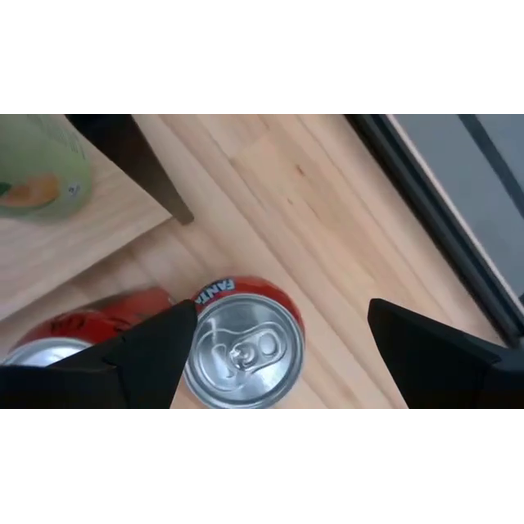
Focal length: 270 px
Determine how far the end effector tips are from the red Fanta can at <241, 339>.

2.4 cm

